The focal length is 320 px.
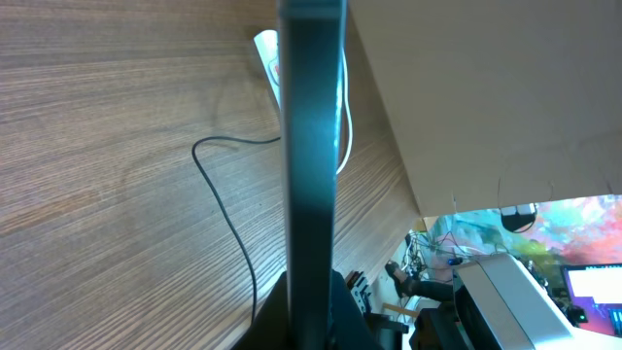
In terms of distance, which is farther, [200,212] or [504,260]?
[200,212]

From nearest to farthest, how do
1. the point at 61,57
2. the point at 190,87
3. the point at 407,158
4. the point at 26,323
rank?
the point at 26,323, the point at 61,57, the point at 190,87, the point at 407,158

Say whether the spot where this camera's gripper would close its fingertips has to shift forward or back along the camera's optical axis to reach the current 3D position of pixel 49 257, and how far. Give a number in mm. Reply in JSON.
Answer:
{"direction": "forward", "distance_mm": 223}

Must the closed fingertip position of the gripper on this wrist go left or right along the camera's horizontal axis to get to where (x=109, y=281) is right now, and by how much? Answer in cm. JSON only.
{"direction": "left", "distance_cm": 22.7}

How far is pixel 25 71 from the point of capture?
332 millimetres

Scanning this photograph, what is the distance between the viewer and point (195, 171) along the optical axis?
452mm

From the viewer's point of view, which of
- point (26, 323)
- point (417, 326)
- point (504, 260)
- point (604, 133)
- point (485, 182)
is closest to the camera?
point (504, 260)

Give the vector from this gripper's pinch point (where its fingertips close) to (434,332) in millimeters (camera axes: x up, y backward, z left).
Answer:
(-46, -65, -64)

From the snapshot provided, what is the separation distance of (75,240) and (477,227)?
243.9cm

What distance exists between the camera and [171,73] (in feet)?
1.481

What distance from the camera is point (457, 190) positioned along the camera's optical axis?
2.871ft

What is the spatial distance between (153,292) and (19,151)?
20.7cm

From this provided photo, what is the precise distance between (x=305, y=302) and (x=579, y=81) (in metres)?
0.828

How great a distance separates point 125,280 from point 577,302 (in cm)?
251.1

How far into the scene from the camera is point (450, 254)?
2.439 m

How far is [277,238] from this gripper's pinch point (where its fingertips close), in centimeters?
45.4

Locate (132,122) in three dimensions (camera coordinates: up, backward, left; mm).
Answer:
(69, -401, 229)

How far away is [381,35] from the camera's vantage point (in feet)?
2.750

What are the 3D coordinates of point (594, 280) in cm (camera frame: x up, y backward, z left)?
(-62.8, -187.5, -170.0)

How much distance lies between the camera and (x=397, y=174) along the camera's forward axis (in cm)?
90.0

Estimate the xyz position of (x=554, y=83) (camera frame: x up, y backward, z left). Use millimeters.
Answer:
(198, -665, -519)

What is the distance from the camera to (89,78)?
374 millimetres

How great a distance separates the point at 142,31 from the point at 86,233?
0.278m

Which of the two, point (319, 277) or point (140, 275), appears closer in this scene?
point (319, 277)

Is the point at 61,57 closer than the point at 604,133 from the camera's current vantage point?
Yes

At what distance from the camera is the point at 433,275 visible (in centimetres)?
256.7

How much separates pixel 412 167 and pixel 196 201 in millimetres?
671
